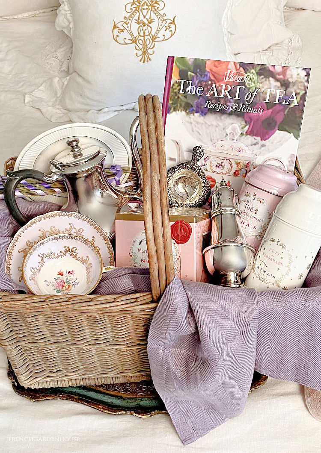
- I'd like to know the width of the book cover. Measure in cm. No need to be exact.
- Approx. 22 cm.
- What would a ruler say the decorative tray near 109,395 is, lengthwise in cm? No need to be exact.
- Approx. 37 cm.
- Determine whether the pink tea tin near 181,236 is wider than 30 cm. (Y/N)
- N.
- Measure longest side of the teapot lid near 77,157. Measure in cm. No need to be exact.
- Approx. 8 cm.
